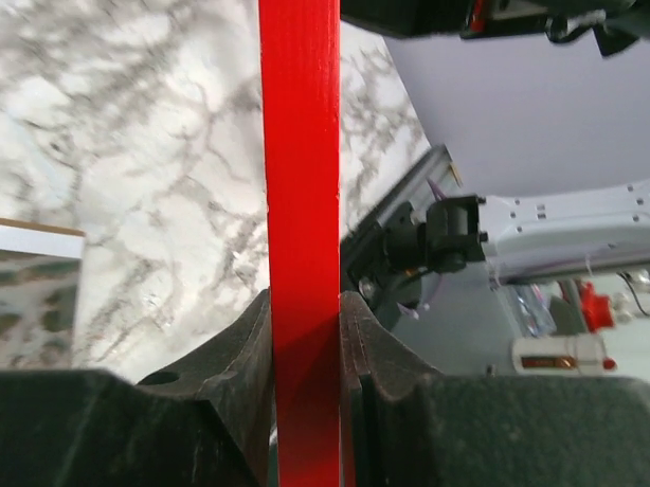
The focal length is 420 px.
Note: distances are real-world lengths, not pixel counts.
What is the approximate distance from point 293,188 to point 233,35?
1.388 feet

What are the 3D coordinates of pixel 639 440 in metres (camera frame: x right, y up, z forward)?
(0.023, -0.015, 0.030)

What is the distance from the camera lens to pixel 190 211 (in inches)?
15.03

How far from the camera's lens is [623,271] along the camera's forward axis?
72.3 centimetres

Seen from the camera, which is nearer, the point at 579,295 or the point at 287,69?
the point at 287,69

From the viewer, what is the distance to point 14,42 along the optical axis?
30.2 centimetres

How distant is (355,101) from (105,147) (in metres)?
0.379

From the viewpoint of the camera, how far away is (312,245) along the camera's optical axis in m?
0.112

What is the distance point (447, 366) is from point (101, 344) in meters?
0.525

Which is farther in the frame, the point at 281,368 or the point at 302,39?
the point at 281,368

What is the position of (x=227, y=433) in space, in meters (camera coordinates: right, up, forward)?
(-0.015, -0.030, 0.065)

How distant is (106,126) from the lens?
34.0 cm

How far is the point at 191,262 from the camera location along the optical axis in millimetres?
373

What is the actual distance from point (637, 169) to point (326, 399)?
75.9cm

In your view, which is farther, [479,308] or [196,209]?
[479,308]

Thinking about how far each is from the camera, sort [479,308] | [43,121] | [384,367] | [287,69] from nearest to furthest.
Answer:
[384,367] < [287,69] < [43,121] < [479,308]

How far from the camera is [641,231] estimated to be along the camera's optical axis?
41.2 centimetres

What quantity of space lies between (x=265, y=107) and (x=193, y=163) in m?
0.313

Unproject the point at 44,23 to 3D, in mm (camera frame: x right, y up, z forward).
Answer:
(-215, 168, 320)

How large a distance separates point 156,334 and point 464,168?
2.145 ft

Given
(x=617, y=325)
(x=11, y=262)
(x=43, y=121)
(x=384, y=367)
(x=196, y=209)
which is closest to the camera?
(x=384, y=367)

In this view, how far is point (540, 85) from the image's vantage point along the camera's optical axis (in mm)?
657

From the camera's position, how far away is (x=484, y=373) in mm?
756
